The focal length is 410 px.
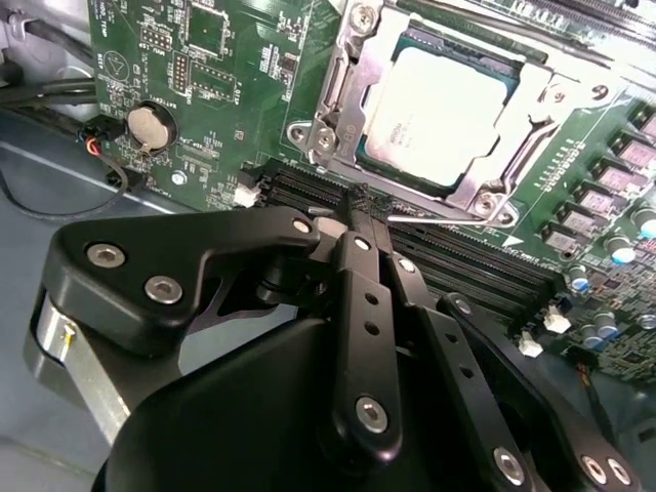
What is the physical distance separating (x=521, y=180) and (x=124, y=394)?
0.148 m

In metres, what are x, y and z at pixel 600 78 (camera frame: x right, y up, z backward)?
(0.089, 0.054, -0.131)

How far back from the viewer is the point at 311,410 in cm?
6.7

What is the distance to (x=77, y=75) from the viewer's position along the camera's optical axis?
0.659ft

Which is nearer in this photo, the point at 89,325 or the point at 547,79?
the point at 89,325

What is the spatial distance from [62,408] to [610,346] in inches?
9.31

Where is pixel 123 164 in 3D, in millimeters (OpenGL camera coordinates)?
(-104, 41, -208)

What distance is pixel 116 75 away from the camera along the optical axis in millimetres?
177

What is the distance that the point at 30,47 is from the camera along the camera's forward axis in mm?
200

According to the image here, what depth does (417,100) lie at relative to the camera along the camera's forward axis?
143mm

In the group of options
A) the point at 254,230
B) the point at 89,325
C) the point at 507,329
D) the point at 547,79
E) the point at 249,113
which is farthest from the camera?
the point at 507,329

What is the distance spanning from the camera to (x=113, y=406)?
0.208ft

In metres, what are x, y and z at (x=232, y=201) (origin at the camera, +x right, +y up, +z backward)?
(-0.047, 0.021, -0.204)

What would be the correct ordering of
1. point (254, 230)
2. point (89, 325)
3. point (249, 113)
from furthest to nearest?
point (249, 113) → point (254, 230) → point (89, 325)

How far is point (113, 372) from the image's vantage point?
0.065 meters

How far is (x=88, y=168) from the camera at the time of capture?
214mm

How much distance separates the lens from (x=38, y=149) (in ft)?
0.703

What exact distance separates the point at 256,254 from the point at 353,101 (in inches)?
3.13

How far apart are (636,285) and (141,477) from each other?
0.200 meters

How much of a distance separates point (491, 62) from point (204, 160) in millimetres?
129

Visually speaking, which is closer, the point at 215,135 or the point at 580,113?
the point at 580,113

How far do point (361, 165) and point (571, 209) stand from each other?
0.083 meters

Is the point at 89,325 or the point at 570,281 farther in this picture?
the point at 570,281
